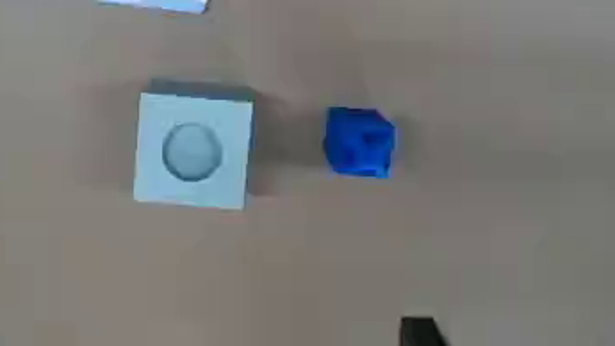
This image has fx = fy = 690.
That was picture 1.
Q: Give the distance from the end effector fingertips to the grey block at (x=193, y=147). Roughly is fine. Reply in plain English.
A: 16 inches, roughly.
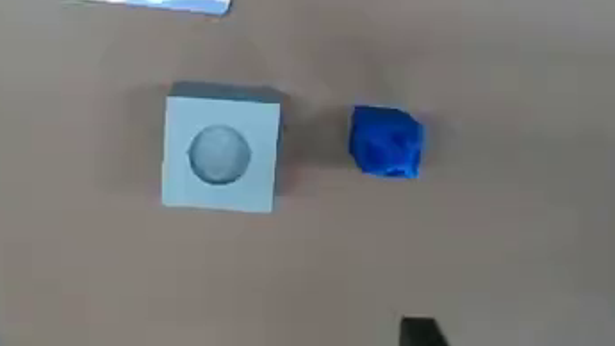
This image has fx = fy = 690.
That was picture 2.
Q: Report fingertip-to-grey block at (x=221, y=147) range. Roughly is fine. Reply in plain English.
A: roughly 16 inches
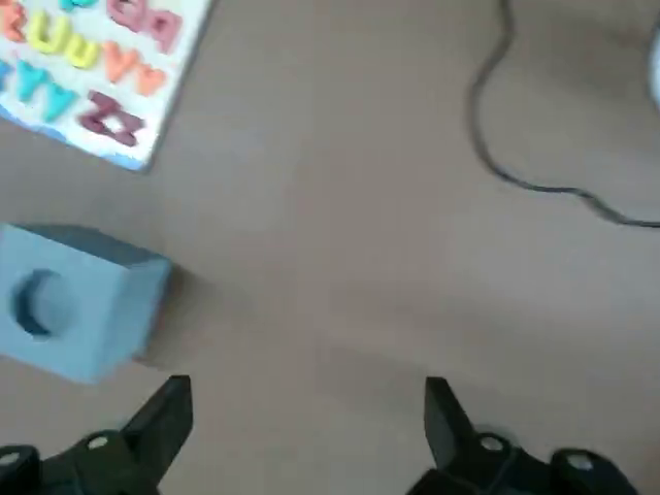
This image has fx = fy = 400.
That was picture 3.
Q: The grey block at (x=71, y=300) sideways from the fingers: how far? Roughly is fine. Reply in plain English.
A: I'd say 7 inches to the left.
